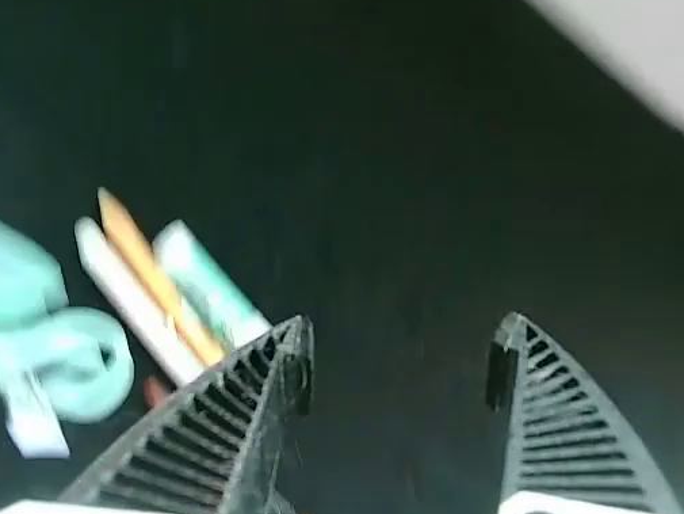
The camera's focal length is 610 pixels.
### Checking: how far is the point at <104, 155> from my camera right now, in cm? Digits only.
34.4

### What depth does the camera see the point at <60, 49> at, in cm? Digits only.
35.9

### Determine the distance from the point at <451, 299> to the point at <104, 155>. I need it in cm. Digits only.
21.7

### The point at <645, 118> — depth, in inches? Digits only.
17.9

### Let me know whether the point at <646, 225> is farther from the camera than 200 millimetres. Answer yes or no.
Yes

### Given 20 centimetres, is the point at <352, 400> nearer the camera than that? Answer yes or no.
No

